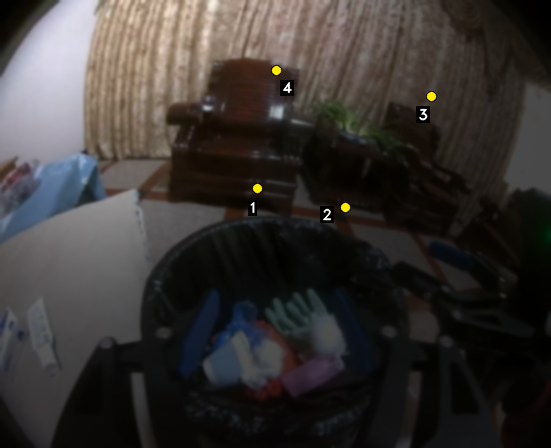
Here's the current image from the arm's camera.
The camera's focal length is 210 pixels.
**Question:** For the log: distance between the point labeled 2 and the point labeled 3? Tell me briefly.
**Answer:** Close to 1.7 meters.

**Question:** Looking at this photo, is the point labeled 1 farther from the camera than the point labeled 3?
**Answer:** No.

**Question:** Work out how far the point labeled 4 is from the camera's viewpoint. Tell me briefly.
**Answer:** Close to 1.3 meters.

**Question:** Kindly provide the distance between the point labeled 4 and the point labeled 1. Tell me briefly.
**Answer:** It comes to 1.0 meters.

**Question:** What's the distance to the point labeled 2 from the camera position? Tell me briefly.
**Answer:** 1.6 meters, roughly.

